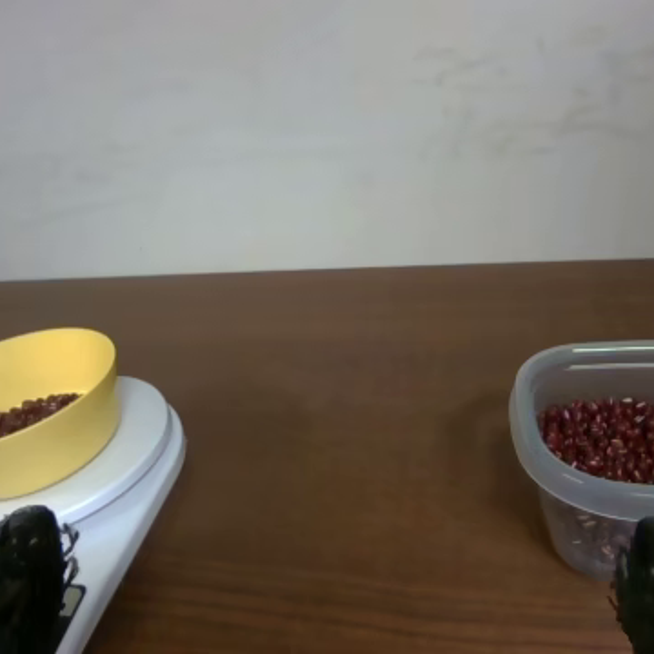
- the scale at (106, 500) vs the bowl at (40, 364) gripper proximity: The scale
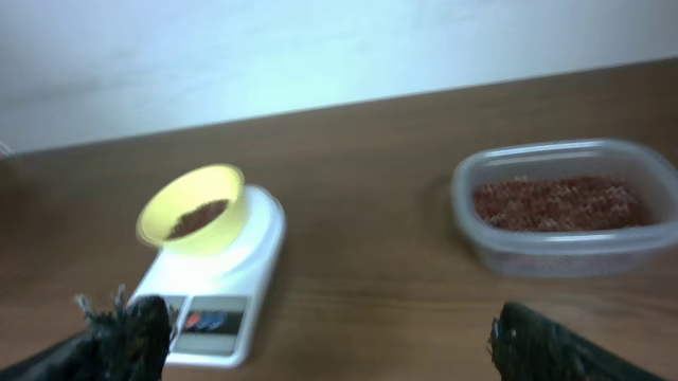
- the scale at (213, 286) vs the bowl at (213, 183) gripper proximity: The scale
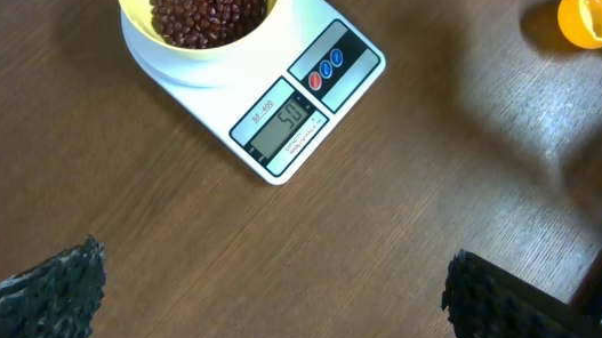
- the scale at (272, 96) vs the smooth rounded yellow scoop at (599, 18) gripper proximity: The scale
